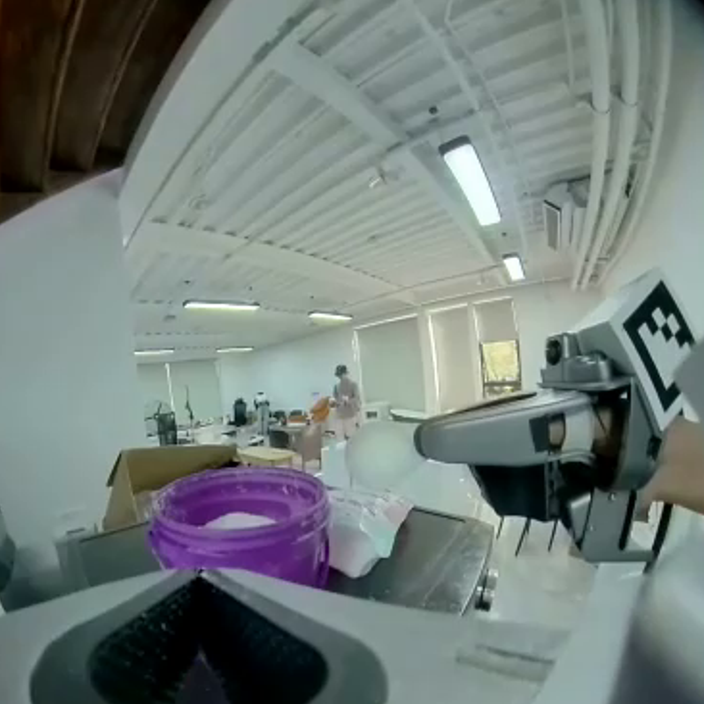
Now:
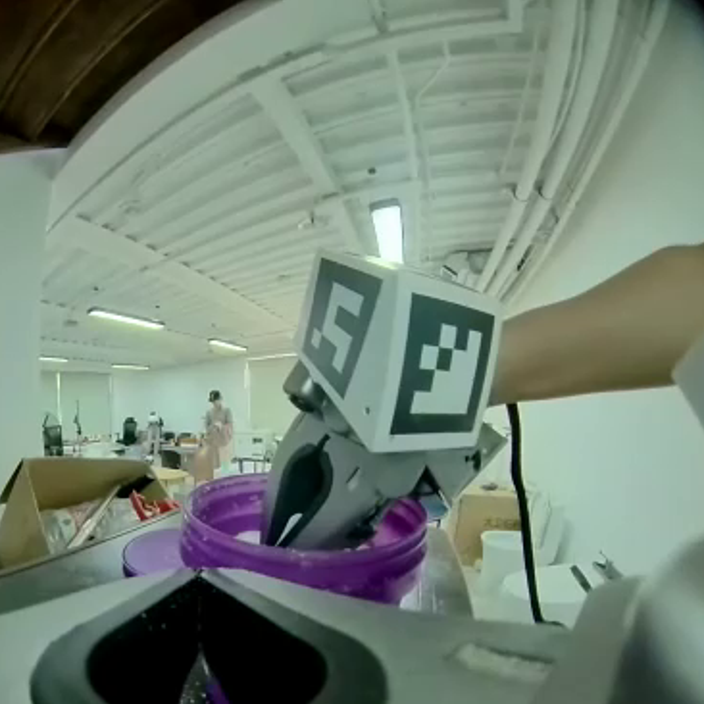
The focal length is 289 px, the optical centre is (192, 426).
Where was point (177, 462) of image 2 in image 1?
[286, 442]
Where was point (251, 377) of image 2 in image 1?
[361, 347]
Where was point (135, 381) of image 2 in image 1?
[242, 363]
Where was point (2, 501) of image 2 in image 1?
[109, 484]
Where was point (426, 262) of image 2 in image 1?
[524, 199]
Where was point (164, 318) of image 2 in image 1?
[259, 298]
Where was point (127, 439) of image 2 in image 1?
[238, 420]
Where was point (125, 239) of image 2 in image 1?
[203, 232]
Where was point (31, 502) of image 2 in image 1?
[128, 486]
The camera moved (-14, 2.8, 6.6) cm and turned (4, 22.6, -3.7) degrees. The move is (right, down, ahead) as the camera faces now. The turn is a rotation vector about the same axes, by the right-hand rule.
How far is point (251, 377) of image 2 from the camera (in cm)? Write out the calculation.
Match in image 1: (361, 347)
Lens distortion: too large to triangulate
Depth by eye ~ 482.9 cm
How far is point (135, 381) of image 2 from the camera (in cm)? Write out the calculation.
Match in image 1: (242, 363)
Lens distortion: small
With the camera's turn undone = (242, 363) rotated by (-4, -22.6, 3.7) degrees = (130, 383)
Disparity in x = 130 - 135 = -5 px, too small to triangulate
Depth by eye ~ 496.9 cm
